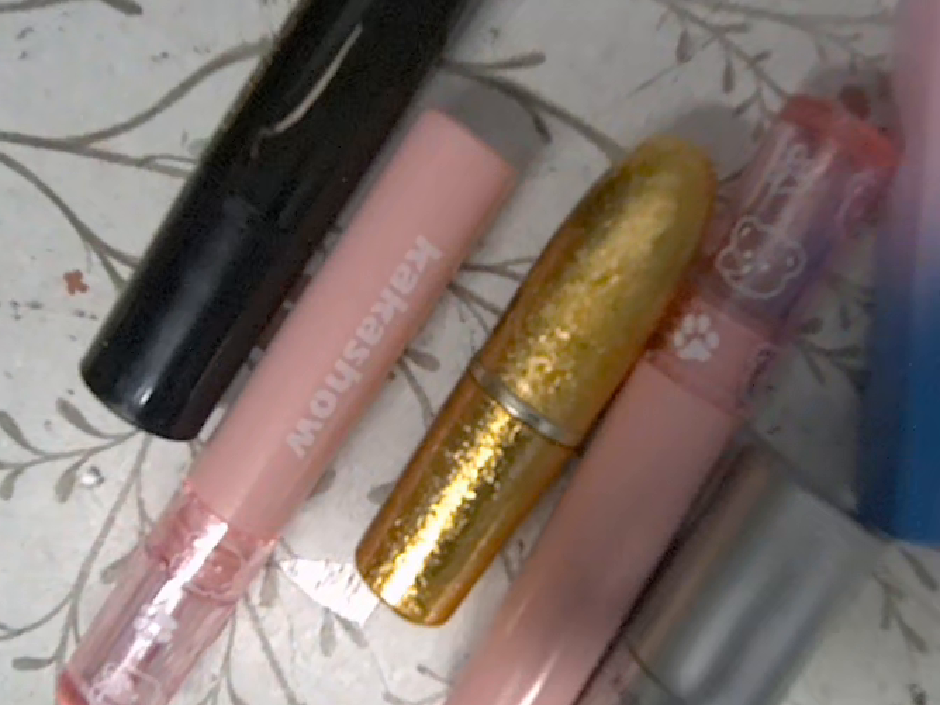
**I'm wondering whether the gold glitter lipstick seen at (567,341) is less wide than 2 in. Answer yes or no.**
Yes.

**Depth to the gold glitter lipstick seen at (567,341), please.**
It's 13.4 cm away.

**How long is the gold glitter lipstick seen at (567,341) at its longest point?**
It measures roughly 7.6 cm.

